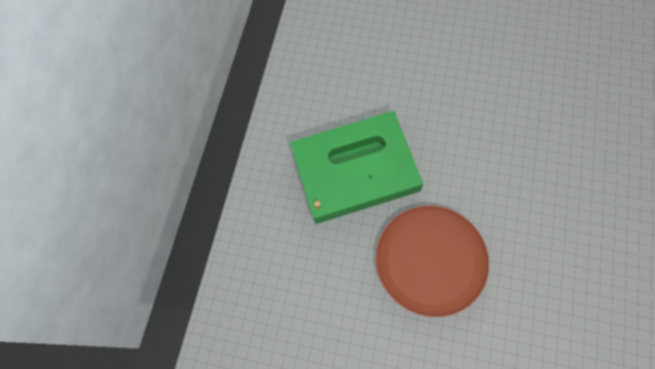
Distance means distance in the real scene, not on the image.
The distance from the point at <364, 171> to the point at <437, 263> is 16.3 cm.
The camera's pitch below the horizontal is 70 degrees.
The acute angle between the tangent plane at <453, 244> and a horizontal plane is 0 degrees.
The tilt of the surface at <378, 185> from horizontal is 0 degrees.
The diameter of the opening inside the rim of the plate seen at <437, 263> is 15.0 cm.
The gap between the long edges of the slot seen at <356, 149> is 2.5 cm.
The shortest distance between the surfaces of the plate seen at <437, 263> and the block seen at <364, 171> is 2.4 cm.
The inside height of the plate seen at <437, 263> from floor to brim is 1.3 cm.
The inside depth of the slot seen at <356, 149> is 2.4 cm.
